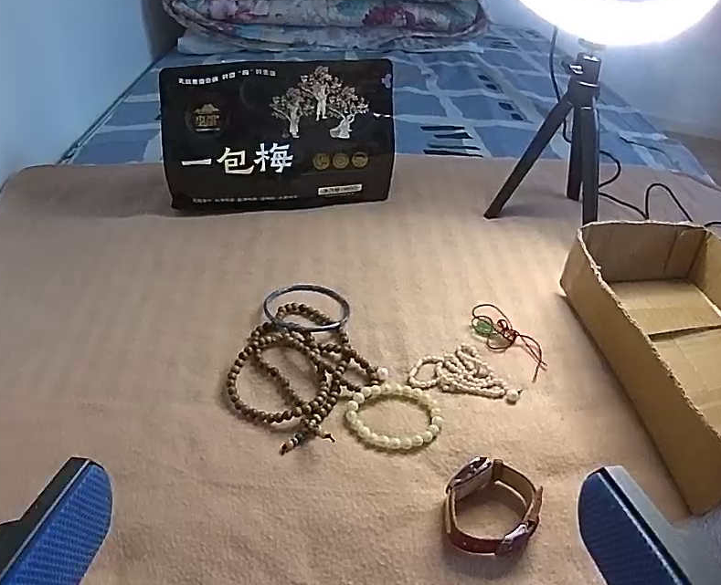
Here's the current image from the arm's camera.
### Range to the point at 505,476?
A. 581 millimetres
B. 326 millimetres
B. 326 millimetres

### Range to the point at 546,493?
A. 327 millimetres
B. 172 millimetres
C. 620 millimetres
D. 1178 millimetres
A. 327 millimetres

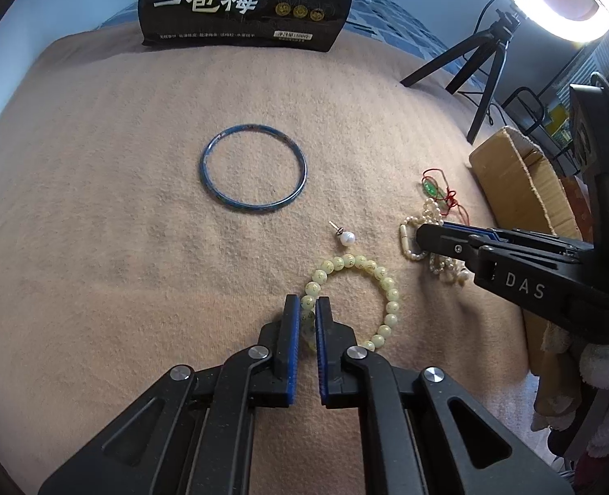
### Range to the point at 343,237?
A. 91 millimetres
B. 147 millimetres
B. 147 millimetres

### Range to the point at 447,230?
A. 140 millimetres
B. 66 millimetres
A. 140 millimetres

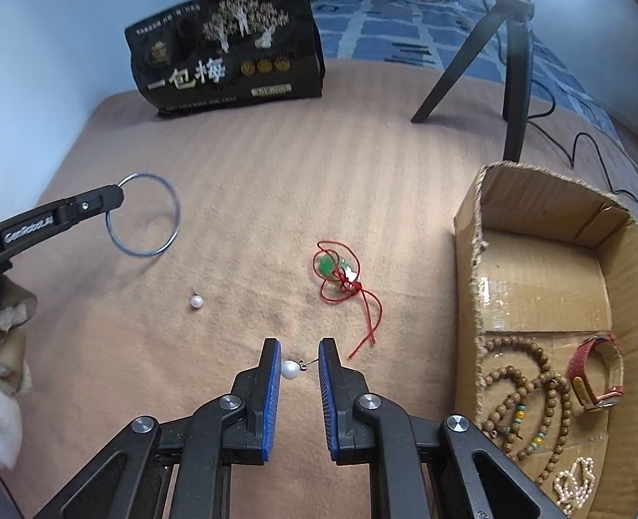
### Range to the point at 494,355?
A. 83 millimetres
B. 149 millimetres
B. 149 millimetres

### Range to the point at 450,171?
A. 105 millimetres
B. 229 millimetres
B. 229 millimetres

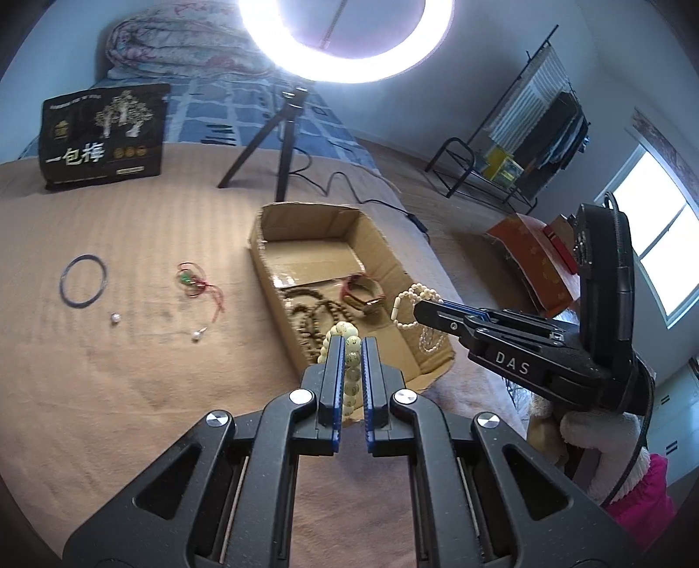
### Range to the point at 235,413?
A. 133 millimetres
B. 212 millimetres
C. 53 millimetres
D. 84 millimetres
B. 212 millimetres

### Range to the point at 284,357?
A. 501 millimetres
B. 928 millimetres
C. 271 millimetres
C. 271 millimetres

